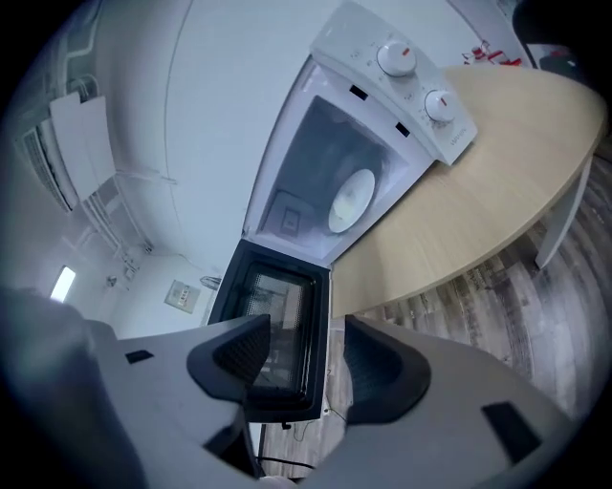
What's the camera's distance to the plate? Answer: 28.7 centimeters
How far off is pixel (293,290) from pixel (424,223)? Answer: 27.8 centimeters
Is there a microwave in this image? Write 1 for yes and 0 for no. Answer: 1
